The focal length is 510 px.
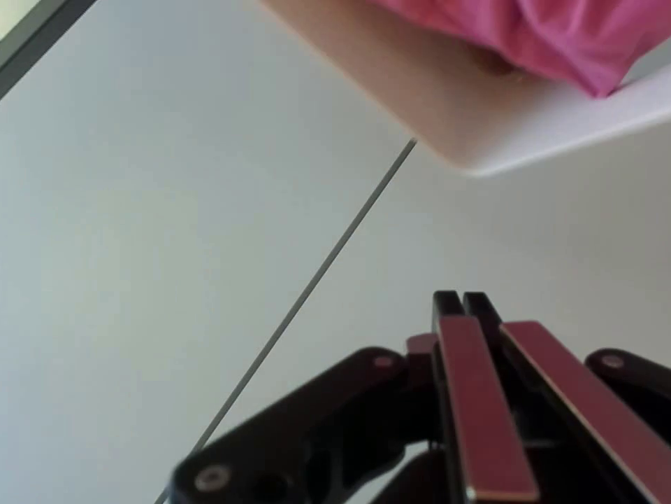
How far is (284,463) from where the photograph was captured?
8.6 centimetres

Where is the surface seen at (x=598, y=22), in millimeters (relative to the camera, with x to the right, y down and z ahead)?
(130, -113, 247)

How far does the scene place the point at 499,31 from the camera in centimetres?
29.9

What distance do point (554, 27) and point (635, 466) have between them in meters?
0.248

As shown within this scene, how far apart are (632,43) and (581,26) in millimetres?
28

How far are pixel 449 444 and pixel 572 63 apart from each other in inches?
10.25

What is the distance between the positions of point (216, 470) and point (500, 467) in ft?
0.147

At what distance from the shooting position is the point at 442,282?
69.6cm

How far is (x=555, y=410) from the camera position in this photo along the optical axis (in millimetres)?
100

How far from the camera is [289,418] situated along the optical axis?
0.096 metres

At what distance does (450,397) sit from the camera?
9.8cm

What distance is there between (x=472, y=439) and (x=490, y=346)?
0.057 metres

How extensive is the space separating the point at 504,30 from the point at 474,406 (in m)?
0.270

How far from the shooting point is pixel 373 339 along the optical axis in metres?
0.713

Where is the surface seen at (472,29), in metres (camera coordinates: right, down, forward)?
(0.085, -0.138, 0.313)

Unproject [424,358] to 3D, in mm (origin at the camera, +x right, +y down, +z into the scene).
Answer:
(23, 27, 129)

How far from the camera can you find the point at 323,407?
0.326 ft

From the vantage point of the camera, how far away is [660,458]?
7.8cm
